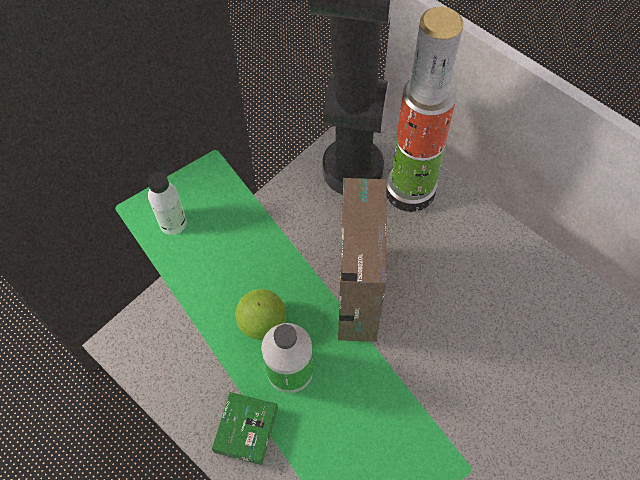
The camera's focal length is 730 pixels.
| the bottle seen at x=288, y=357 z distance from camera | 96.7cm |
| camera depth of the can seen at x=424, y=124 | 101.1cm |
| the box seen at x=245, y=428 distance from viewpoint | 101.5cm |
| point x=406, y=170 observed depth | 112.4cm |
